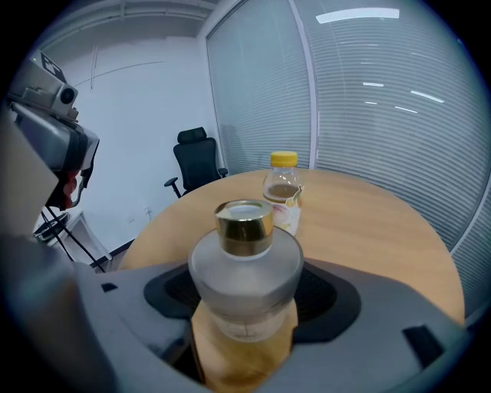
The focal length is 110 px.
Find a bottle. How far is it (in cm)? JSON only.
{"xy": [281, 186], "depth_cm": 16.9}
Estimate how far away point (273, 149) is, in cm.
84.7
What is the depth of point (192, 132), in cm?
121.0
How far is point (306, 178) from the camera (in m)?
0.517
